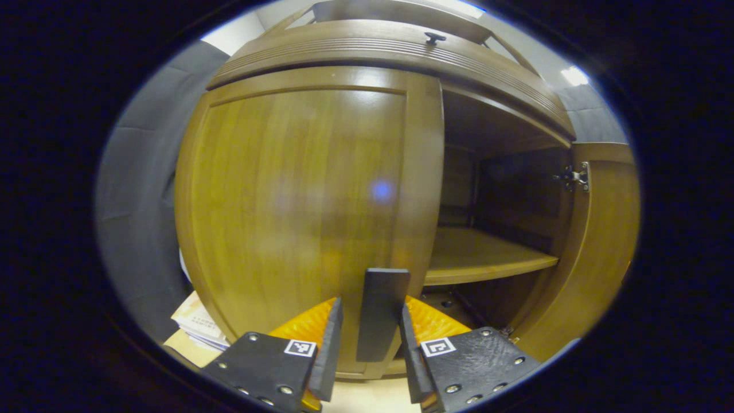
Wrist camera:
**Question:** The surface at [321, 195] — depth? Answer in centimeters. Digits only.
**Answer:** 13.7

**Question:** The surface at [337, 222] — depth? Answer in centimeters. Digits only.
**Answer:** 14.0

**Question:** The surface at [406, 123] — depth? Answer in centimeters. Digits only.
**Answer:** 13.0

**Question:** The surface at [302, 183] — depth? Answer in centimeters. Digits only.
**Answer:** 13.5

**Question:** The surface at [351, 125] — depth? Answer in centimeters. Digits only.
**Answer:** 12.9

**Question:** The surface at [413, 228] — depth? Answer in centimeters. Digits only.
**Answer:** 14.3

